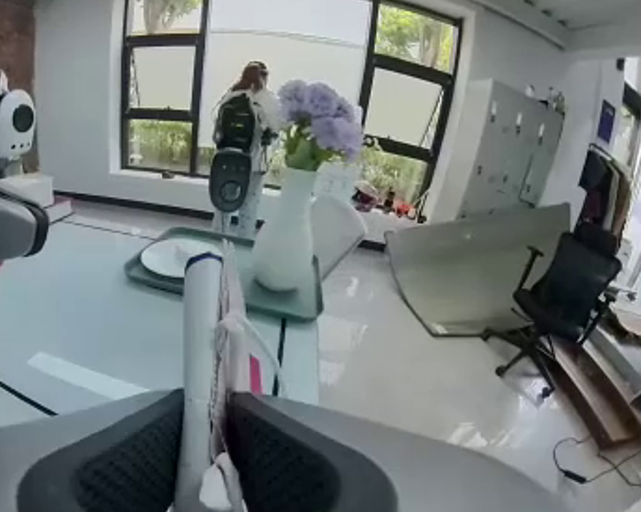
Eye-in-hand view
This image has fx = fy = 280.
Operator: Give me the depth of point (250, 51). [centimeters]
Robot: 245.7
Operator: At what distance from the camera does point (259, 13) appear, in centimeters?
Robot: 231.4
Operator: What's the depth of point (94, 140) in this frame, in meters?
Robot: 2.293
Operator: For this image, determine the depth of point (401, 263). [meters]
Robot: 2.447
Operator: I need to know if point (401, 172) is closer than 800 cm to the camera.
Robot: yes
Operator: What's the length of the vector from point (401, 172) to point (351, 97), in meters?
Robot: 0.962
